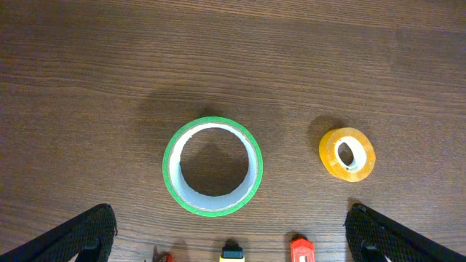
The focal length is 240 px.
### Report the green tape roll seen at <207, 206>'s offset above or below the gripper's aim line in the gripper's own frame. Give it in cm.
The up/down offset of the green tape roll seen at <207, 206> from the tool axis, in the end effector's frame, is 8.5 cm down.

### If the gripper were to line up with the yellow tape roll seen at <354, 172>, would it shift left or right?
From what I can see, right.

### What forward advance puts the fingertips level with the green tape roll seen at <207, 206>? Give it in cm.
Looks like 9.4 cm.

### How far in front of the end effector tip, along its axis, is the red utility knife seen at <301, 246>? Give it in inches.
Around 3.9 in to go.

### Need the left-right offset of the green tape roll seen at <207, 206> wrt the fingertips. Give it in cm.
I'd say 2.3 cm left.

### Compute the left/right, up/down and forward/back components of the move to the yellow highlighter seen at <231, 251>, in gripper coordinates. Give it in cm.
Move the gripper 0.1 cm left, 14.8 cm down and 9.5 cm forward.

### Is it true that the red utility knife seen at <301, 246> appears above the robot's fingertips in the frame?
Nope.

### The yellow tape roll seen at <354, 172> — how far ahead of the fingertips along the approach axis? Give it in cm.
Looks like 13.6 cm.

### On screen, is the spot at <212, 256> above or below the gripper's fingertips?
In the image, the spot at <212, 256> is below the gripper's fingertips.

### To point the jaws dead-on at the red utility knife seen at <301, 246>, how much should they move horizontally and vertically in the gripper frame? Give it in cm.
To center the red utility knife seen at <301, 246> on the tool axis, the gripper moves 7.3 cm right and 14.7 cm down.

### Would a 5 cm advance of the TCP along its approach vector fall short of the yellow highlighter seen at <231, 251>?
yep

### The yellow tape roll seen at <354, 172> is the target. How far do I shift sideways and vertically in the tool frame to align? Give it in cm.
Aligning the claw with the yellow tape roll seen at <354, 172> in gripper coordinates takes 13.0 cm right and 7.7 cm down.

